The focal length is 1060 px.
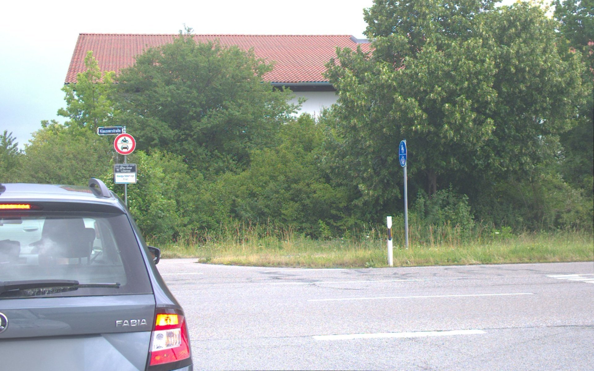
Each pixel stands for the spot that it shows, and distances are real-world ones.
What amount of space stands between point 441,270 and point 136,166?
12138 mm

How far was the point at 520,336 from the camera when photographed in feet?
32.6

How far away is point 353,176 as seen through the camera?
3080cm

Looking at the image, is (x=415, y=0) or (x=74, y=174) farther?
(x=74, y=174)

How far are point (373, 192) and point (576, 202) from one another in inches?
310

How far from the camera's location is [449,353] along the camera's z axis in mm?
9080

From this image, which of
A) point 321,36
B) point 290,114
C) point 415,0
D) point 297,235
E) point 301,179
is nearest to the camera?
point 297,235

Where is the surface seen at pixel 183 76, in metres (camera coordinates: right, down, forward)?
(-3.85, -3.60, 36.68)

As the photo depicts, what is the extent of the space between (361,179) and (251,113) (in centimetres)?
598

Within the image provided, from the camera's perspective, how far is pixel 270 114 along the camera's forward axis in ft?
129

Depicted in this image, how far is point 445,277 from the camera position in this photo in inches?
715

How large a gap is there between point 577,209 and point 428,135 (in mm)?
7311

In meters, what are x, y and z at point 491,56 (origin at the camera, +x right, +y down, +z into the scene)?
(5.31, -3.37, 28.70)

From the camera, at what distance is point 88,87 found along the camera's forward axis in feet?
132

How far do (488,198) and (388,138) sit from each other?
483 centimetres

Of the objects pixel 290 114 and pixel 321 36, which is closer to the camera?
pixel 290 114

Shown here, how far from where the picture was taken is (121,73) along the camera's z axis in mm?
40842

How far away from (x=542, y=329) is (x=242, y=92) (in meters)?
26.1

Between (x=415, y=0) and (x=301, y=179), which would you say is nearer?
(x=415, y=0)

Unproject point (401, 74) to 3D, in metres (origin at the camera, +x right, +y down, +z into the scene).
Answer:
(2.91, -2.90, 28.94)

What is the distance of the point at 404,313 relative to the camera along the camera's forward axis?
39.6 feet

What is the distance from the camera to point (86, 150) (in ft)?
115

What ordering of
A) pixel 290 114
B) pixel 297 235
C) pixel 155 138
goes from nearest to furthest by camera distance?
1. pixel 297 235
2. pixel 155 138
3. pixel 290 114
